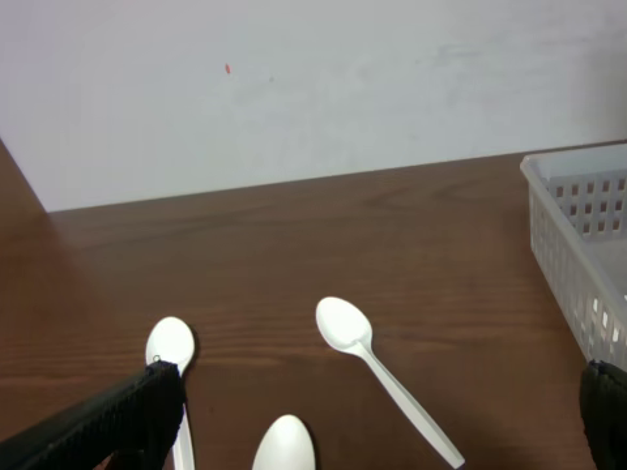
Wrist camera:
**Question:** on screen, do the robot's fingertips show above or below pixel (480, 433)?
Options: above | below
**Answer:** above

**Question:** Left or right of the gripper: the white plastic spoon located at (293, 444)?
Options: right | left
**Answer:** left

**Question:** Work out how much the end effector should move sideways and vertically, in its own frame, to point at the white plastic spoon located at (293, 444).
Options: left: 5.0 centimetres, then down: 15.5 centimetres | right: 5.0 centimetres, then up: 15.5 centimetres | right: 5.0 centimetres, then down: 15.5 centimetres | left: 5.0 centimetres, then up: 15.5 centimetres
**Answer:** left: 5.0 centimetres, then down: 15.5 centimetres

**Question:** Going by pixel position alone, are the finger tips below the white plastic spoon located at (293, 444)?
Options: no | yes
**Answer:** no

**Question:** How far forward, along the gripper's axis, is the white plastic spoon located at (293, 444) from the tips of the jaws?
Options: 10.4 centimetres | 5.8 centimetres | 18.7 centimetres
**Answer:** 10.4 centimetres

